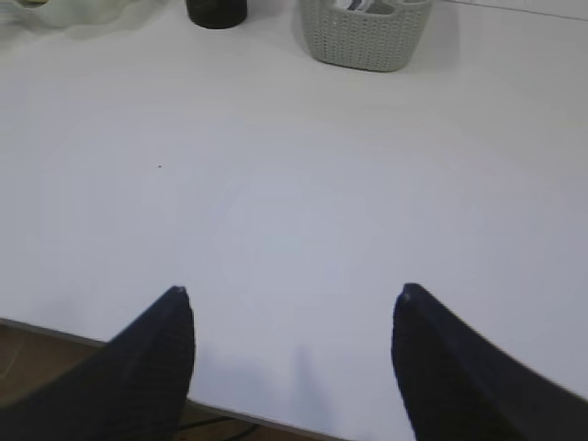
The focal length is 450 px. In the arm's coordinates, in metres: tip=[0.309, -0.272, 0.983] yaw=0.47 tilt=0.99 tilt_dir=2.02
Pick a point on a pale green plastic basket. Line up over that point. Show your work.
Pale green plastic basket: pixel (350, 39)
Spot straight below the gripper: (277, 414)
Gap right in the image ~ 0.080 m
Gap up in the image ~ 0.379 m
Image right, in the arm's axes = (cos(yaw), sin(yaw)) = (cos(0.47), sin(0.47)) = (0.892, 0.453)
Image up, in the arm's axes = (-sin(yaw), cos(yaw)) = (-0.453, 0.892)
Move = gap right * image right + gap up * image up = 0.080 * (0.892, 0.453) + 0.379 * (-0.453, 0.892) = (-0.100, 0.374) m
Target = tip + move = (0.309, -0.272) + (-0.100, 0.374) = (0.209, 0.102) m
Length of the move = sqrt((-0.100)**2 + 0.374**2) = 0.387 m
Lined up before moving (within 0.02 m)? 0.387 >= 0.02, so no
